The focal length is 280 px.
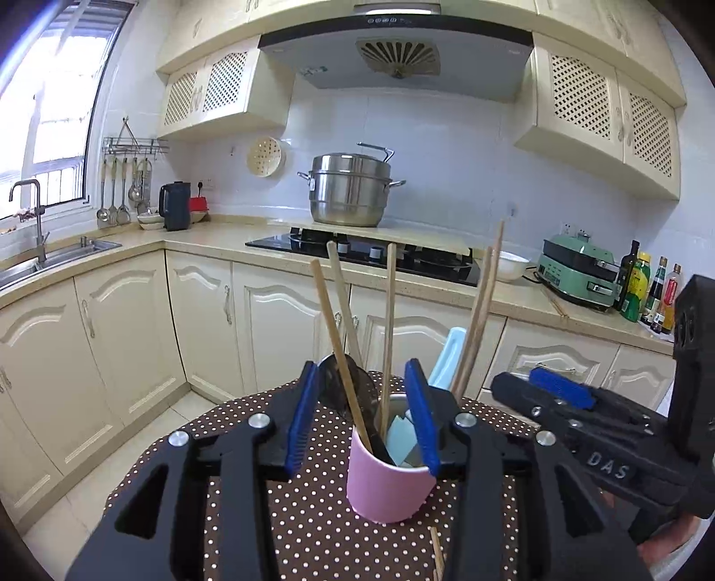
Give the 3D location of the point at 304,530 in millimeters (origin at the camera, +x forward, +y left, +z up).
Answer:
(180, 50, -210)

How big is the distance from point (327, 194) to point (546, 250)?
80.8 cm

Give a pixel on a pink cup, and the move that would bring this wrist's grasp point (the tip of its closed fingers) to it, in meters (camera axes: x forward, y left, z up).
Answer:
(387,487), offset (0.036, -0.021, -0.103)

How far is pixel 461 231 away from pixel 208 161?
1505mm

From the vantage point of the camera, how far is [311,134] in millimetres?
1159

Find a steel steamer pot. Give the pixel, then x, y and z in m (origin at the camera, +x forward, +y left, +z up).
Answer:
[349,188], at (0.845, 0.034, 0.360)

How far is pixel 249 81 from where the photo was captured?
2.750 ft

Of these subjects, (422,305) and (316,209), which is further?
(316,209)

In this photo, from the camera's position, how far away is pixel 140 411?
84.1cm

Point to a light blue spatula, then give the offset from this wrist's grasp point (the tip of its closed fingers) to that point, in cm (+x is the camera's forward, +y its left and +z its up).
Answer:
[447,357], offset (8.6, -7.2, -1.4)

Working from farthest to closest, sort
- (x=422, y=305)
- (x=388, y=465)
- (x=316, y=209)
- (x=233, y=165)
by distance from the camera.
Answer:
(x=233, y=165)
(x=316, y=209)
(x=422, y=305)
(x=388, y=465)

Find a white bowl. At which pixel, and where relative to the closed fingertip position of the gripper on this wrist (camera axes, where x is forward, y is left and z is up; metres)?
[512, 264], offset (0.594, -0.453, 0.138)

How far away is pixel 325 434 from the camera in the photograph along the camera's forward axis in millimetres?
304

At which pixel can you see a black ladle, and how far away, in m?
(331, 382), 0.182 m

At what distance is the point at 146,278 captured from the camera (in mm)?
840

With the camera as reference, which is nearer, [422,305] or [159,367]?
[422,305]

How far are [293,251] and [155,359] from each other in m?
0.811

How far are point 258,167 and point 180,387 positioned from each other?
118.9cm

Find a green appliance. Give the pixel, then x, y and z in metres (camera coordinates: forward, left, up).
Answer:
(576,272), at (0.637, -0.653, 0.079)

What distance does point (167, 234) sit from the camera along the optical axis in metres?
0.983

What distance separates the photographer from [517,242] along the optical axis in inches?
41.02

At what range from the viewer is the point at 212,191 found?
1.417m

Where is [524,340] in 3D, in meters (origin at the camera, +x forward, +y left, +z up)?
(0.610, -0.423, -0.105)
